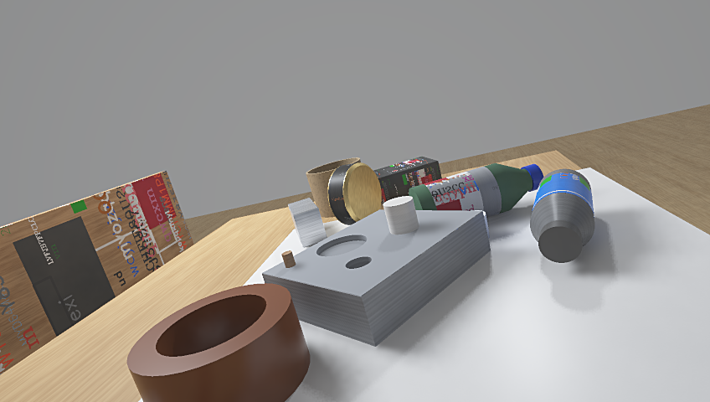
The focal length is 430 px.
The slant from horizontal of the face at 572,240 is 90°.
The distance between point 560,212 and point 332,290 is 18.8 centimetres.
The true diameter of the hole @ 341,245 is 5.0 centimetres.
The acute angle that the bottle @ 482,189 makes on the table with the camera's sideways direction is 8°.
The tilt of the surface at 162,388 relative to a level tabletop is 90°.
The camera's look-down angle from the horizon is 13°.
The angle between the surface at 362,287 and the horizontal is 0°.
